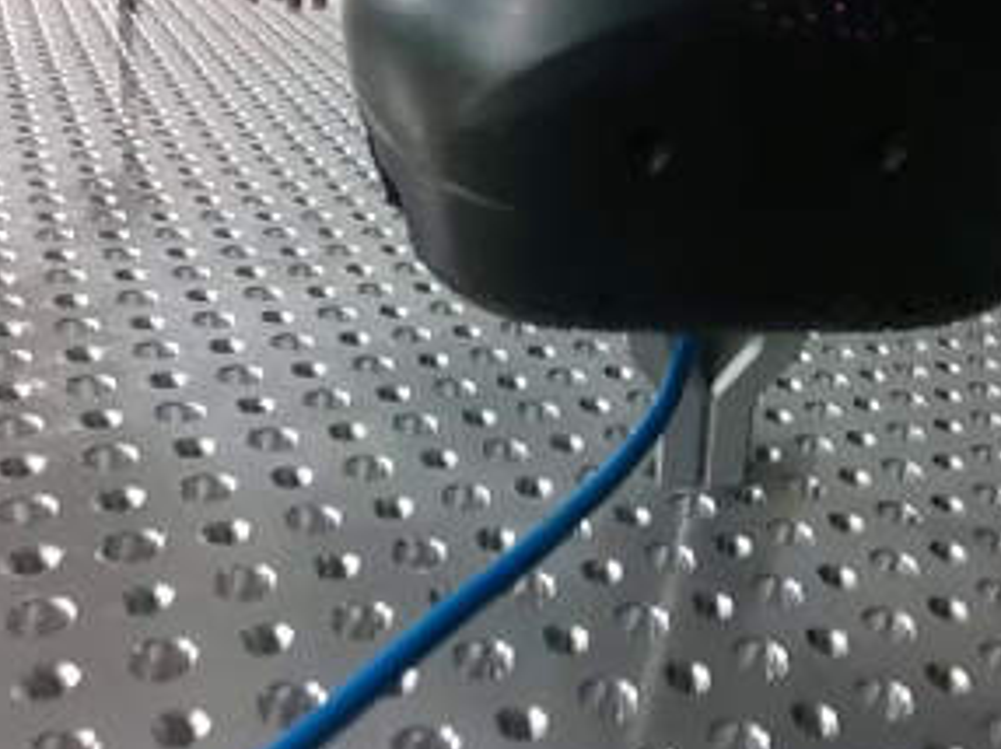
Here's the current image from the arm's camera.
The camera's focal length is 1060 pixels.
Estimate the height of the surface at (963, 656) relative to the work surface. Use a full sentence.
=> The surface at (963, 656) is 0.0 inches above the work surface.
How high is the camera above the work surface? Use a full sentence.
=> The camera is 4.3 inches above the work surface.
